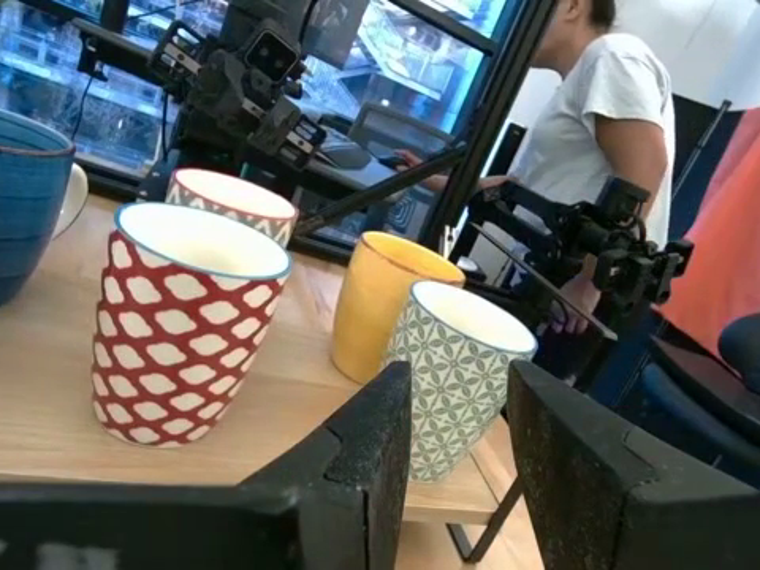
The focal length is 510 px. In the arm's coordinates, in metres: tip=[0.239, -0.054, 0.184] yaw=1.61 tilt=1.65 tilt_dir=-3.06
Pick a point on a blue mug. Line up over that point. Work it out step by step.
Blue mug: at (22, 184)
Spot straight below the gripper: below the image
Error right in the image: about -0.214 m
Error up in the image: about 0.176 m
Image right, in the arm's axes = (cos(yaw), sin(yaw)) = (cos(1.61), sin(1.61)) = (-0.039, 0.999)
Image up, in the arm's axes = (-sin(yaw), cos(yaw)) = (-0.999, -0.039)
Move = error right * image right + error up * image up = -0.214 * (-0.039, 0.999) + 0.176 * (-0.999, -0.039) = (-0.167, -0.221) m
Target = tip + move = (0.239, -0.054) + (-0.167, -0.221) = (0.072, -0.275) m
Length of the move = sqrt((-0.167)^2 + (-0.221)^2) = 0.277 m
Lined up before the move (within 0.02 m)? 0.277 >= 0.02, so no
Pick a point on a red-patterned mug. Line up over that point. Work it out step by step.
Red-patterned mug: at (192, 285)
Spot straight below the gripper: below the image
Error right in the image: about -0.092 m
Error up in the image: about 0.107 m
Image right, in the arm's axes = (cos(yaw), sin(yaw)) = (cos(1.61), sin(1.61)) = (-0.039, 0.999)
Image up, in the arm's axes = (-sin(yaw), cos(yaw)) = (-0.999, -0.039)
Move = error right * image right + error up * image up = -0.092 * (-0.039, 0.999) + 0.107 * (-0.999, -0.039) = (-0.103, -0.096) m
Target = tip + move = (0.239, -0.054) + (-0.103, -0.096) = (0.136, -0.150) m
Length of the move = sqrt((-0.103)^2 + (-0.096)^2) = 0.141 m
Lined up before the move (within 0.02 m)? 0.141 >= 0.02, so no
